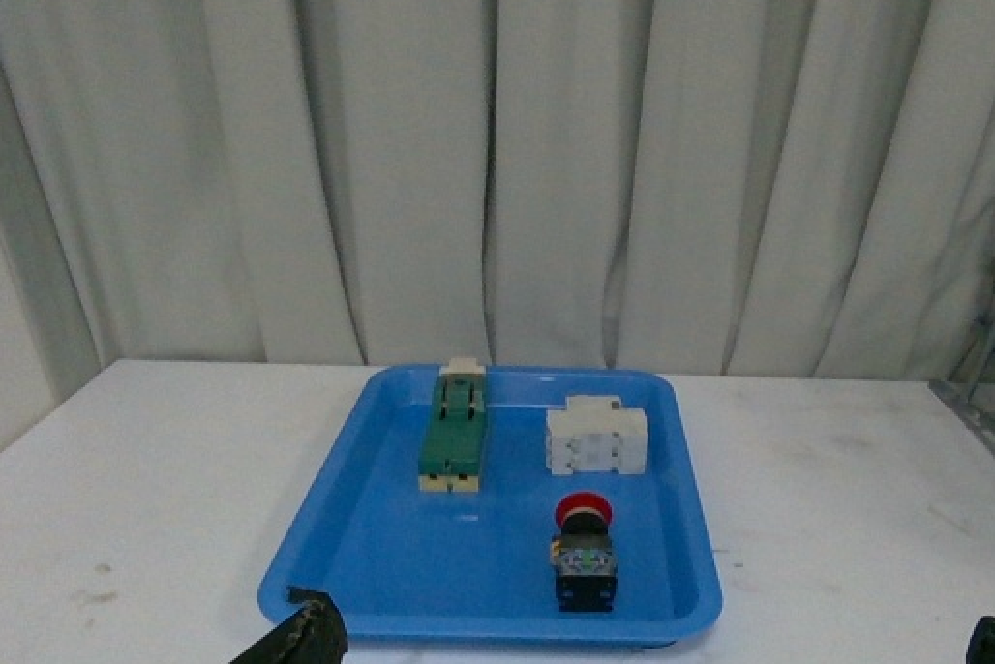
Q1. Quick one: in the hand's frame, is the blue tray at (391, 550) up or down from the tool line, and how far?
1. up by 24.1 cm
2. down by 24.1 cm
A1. 2.

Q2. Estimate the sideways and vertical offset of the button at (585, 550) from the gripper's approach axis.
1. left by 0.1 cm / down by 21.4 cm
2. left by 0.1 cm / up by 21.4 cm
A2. 1.

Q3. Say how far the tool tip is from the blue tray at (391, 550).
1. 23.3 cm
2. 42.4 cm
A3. 2.

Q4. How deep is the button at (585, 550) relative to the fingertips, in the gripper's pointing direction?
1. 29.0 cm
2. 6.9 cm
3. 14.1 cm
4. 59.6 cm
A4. 1.

